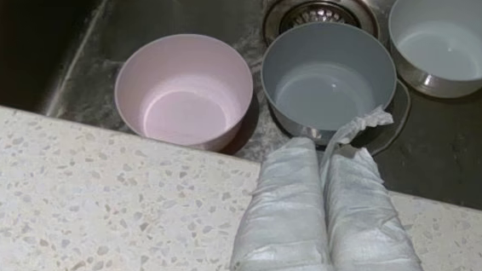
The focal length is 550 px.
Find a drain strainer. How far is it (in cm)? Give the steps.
Location: (317, 4)
Opposite edges: (265, 17), (370, 11)
Span in pixels = √((370 − 265)² + (17 − 11)²) = 105 px
True span ≈ 11.1 cm
Depth = focal length × true span ÷ span in pixels = 550 × 11.1 ÷ 105 = 58.1 cm
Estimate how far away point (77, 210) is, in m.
0.238
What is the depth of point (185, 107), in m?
0.523
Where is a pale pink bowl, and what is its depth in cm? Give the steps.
Location: (184, 89)
Opposite edges: (118, 73), (249, 103)
Span in pixels = √((249 − 118)² + (103 − 73)²) = 134 px
True span ≈ 12.2 cm
Depth = focal length × true span ÷ span in pixels = 550 × 12.2 ÷ 134 = 50.1 cm
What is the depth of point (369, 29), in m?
0.568
